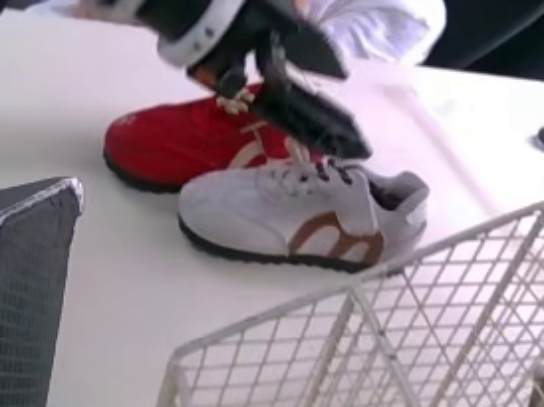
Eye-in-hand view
**Question:** If a spotlight sweeping sideways lit the white shoe at column 282, row 213 first and then the red shoe at column 159, row 147, which way was it moving, left or right?
**Answer:** left

**Question:** In the camera image, which way should you not move to go from the red shoe at column 159, row 147 toward the white shoe at column 282, row 213, right or left?
**Answer:** left

